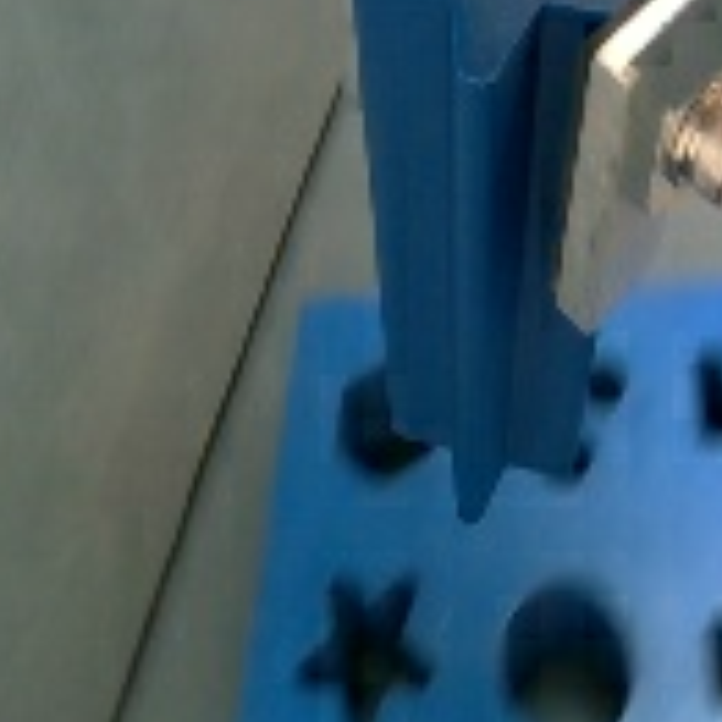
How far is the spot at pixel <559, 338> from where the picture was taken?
15.2cm

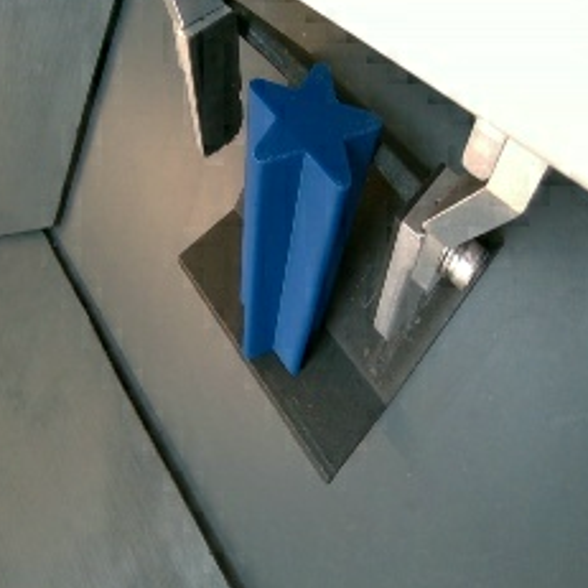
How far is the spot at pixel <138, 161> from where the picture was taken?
28.3cm

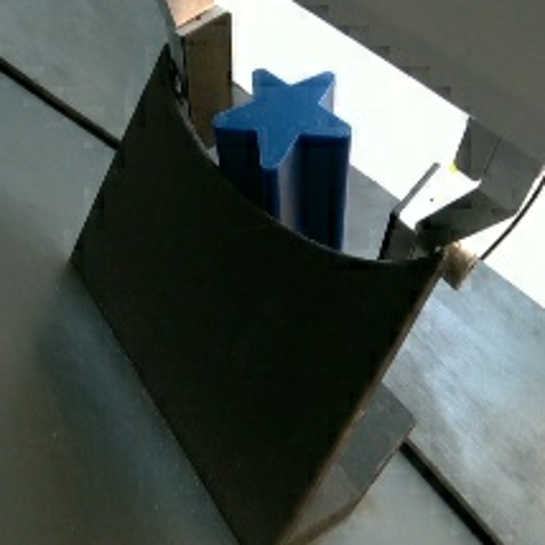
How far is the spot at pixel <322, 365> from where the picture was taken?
10.1cm

